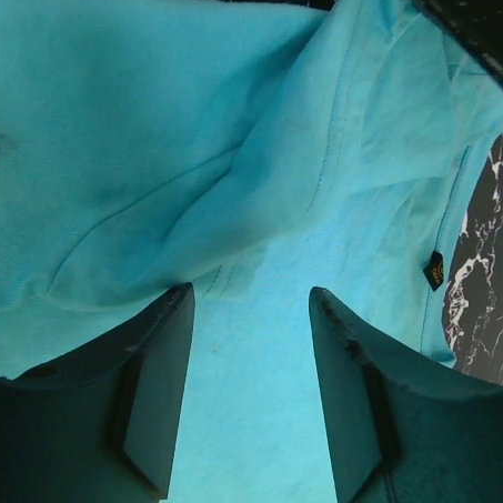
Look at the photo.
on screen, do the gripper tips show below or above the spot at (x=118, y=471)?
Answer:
above
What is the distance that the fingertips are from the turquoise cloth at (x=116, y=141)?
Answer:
6.7 cm
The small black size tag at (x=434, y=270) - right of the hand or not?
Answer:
yes
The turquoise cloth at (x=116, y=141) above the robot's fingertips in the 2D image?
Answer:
yes
